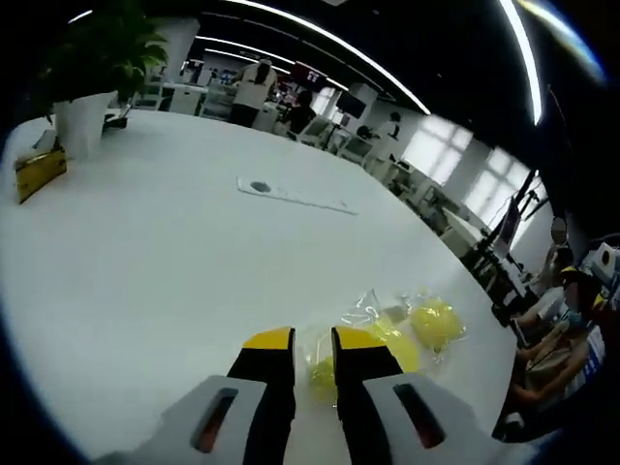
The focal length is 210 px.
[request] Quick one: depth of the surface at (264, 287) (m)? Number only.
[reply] 0.21
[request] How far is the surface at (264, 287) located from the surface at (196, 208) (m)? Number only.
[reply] 0.15
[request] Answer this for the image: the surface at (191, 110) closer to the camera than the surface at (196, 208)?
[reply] No
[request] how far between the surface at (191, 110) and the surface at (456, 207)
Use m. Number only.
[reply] 5.32
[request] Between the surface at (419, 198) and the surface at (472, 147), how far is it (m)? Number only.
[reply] 1.97
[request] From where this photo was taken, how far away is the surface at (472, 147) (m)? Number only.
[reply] 3.52
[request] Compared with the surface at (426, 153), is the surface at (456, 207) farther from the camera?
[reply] No
